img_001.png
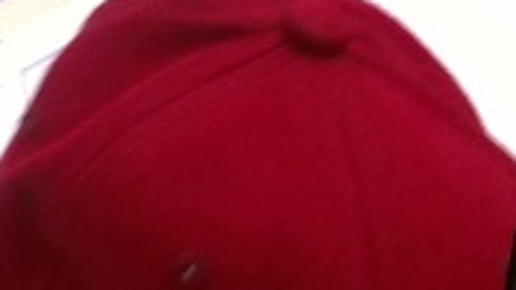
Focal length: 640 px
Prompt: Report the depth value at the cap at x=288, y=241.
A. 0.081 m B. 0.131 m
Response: B

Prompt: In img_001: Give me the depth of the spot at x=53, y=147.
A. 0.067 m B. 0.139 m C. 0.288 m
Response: B

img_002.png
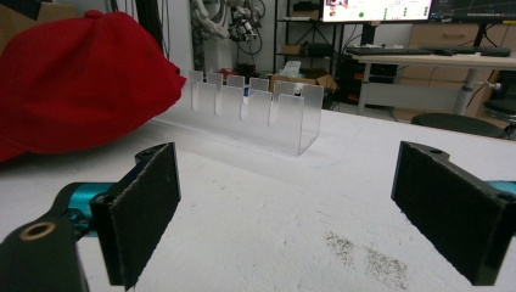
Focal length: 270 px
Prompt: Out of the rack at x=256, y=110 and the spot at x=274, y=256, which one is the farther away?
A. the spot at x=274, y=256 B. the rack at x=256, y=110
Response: B

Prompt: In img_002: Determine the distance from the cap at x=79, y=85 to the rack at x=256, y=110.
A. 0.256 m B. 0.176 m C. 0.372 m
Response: B

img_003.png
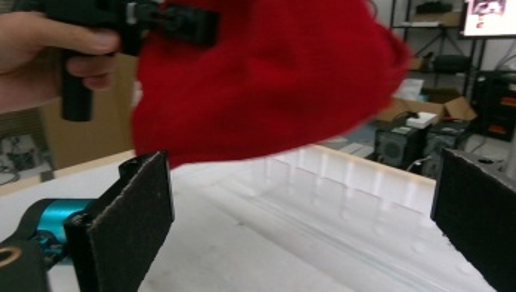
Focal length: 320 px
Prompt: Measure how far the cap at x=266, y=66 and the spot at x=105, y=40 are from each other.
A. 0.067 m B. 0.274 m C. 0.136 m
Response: C

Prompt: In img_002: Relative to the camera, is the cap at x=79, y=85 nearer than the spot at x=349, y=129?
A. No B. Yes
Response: B

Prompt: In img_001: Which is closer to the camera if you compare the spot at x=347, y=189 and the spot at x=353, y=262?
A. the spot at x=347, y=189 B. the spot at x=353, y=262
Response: B

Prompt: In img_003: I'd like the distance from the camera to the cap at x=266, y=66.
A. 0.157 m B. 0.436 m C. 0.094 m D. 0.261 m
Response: A

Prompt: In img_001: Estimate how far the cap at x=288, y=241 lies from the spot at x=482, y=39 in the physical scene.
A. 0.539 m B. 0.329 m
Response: B

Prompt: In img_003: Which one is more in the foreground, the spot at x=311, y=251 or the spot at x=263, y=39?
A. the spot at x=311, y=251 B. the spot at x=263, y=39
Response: B

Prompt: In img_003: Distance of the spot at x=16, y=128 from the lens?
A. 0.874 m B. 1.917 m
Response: B

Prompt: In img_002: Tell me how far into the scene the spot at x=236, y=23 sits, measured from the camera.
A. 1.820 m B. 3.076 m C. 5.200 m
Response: B

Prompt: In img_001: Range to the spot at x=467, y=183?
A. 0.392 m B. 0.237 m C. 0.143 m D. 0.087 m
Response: C

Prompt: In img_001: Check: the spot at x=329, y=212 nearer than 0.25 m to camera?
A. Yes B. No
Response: A

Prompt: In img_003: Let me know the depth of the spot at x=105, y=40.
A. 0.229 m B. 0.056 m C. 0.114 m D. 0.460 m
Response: A

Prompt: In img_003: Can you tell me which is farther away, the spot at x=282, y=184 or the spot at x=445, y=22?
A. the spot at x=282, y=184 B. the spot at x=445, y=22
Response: B

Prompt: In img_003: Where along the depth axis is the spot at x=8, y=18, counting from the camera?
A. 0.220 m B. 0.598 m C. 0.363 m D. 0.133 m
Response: A

